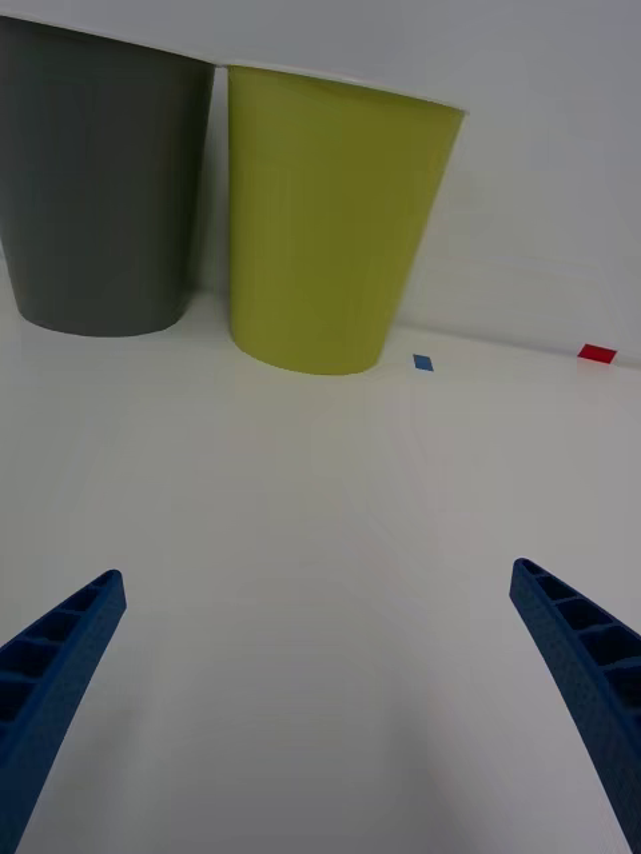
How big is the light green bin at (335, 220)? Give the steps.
True size ≈ 22.9 cm
Edge pixels: (295, 371), (347, 85)
Size in pixels = √((347 - 295)² + (371 - 85)²) = 291 px
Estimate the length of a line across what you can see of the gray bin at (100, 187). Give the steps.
True size ≈ 22.8 cm
Edge pixels: (80, 334), (108, 39)
Size in pixels = √((108 - 80)² + (334 - 39)²) = 296 px
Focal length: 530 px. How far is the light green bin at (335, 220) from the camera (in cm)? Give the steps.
Distance from the camera = focal length · true size / size in pixels = 530 · 22.9 / 291 = 41.7 cm
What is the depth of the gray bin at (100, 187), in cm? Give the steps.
Distance from the camera = focal length · true size / size in pixels = 530 · 22.8 / 296 = 40.8 cm
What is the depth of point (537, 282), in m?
0.623
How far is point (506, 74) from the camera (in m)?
0.505
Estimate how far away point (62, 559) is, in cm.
26.0
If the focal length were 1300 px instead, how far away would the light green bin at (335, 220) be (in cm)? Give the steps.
Distance from the camera = focal length · true size / size in pixels = 1300 · 22.9 / 291 = 102.3 cm
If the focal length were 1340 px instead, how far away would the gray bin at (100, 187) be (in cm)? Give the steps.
Distance from the camera = focal length · true size / size in pixels = 1340 · 22.8 / 296 = 103.2 cm
